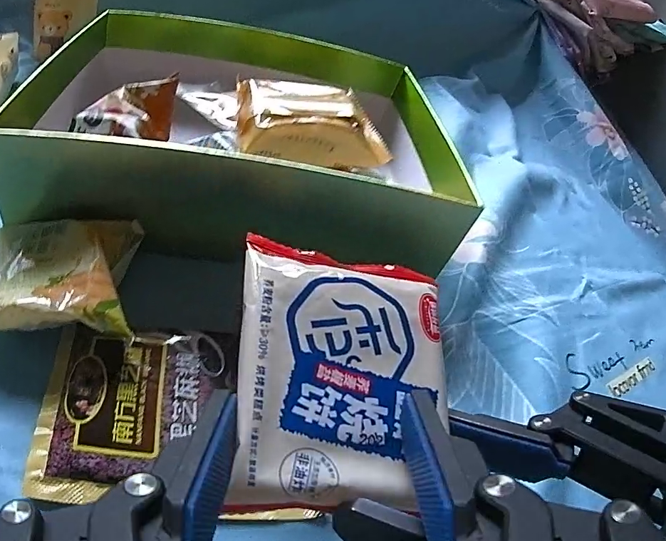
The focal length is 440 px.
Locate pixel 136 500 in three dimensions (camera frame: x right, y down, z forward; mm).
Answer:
(-37, 43, 68)

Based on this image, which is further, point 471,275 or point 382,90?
point 382,90

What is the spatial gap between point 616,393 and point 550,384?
8.2cm

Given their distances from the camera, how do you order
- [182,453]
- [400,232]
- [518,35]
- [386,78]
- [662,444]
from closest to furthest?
[182,453], [662,444], [400,232], [386,78], [518,35]

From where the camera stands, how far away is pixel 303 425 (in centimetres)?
11.3

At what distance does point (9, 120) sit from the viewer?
17.8 centimetres

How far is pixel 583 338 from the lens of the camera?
0.29 metres

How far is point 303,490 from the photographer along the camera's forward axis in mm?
105

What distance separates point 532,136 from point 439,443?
0.61m

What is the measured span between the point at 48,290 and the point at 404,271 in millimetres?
149

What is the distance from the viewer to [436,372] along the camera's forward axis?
0.14 metres

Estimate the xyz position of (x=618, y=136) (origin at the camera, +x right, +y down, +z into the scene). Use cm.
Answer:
(47.8, -23.1, 59.5)

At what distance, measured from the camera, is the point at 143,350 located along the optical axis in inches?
7.10

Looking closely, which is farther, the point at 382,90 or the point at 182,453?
the point at 382,90

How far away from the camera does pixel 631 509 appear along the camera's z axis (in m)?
0.06

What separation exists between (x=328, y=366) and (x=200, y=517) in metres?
0.06

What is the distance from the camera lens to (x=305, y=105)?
0.25 metres

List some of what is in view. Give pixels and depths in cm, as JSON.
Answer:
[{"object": "white snack packet", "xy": [338, 368], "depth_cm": 12.6}, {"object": "green box", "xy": [211, 195], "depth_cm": 20.5}]
